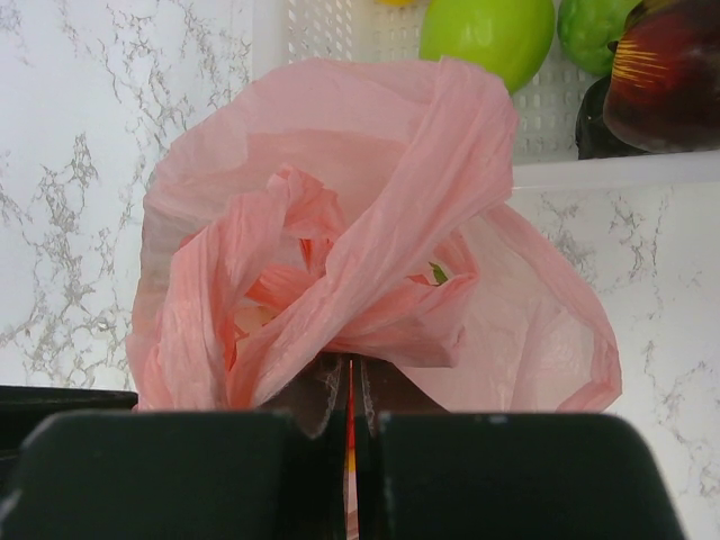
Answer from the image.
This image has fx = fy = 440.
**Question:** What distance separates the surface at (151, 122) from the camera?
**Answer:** 38.9 centimeters

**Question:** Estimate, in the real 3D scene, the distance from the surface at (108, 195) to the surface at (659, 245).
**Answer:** 44.2 centimeters

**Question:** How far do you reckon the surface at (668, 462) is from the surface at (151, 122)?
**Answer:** 47.5 centimeters

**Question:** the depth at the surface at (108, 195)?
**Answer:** 39.5 centimeters

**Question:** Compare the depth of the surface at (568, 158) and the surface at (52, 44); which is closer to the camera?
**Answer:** the surface at (568, 158)

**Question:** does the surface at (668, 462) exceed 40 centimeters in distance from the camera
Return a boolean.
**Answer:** false

